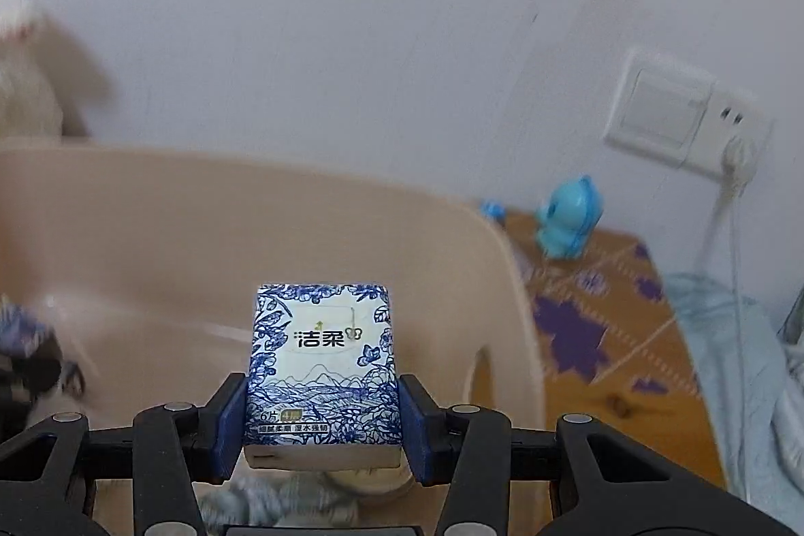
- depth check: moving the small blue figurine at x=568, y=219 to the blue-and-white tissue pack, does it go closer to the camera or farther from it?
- closer
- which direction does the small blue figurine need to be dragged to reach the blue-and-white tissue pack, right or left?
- left
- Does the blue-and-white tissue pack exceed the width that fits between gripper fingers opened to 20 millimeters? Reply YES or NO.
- YES
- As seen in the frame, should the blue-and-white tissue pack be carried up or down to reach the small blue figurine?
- up
